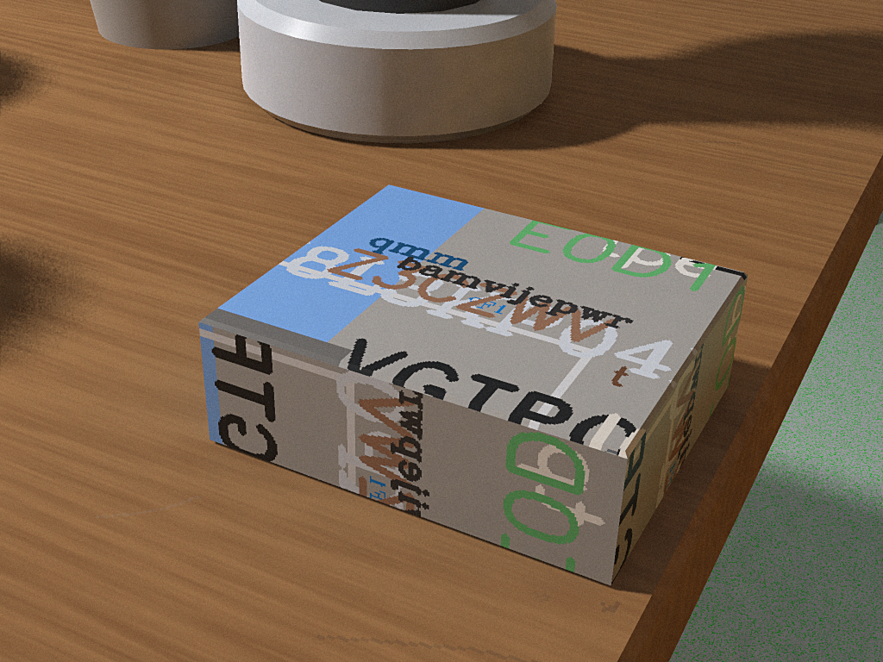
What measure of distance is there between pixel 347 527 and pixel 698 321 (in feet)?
0.25

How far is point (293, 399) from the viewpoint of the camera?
222 mm

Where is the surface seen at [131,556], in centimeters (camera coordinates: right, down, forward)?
(-5.4, 3.9, 21.1)

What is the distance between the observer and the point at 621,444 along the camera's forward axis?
0.19m

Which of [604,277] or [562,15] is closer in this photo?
[604,277]

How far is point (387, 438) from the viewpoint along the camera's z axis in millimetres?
215

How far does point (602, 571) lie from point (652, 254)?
0.07 m

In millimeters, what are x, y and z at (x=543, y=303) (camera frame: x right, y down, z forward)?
(20, -5, 232)

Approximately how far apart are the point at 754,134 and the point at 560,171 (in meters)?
0.07

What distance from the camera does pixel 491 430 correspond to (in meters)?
0.20

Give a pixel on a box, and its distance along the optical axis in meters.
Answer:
[479,371], 0.211 meters

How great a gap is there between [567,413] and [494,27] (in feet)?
0.63

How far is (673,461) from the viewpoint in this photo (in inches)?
8.92

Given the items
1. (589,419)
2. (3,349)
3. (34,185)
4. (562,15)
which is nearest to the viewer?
(589,419)

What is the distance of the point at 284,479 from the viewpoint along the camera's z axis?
23.0cm

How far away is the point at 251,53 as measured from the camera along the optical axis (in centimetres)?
38.0

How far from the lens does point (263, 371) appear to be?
0.22 meters

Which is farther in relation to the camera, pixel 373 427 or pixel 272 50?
pixel 272 50
